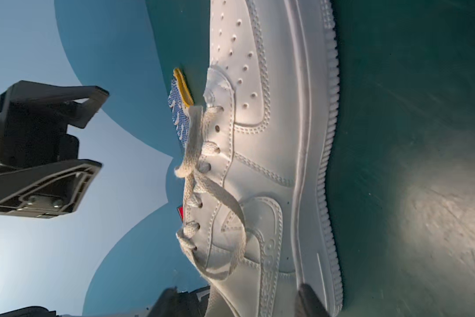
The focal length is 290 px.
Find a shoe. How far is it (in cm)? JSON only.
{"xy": [256, 237], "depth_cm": 18.3}
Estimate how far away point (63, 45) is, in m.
0.68
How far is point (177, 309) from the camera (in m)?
0.09
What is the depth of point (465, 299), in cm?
13.6
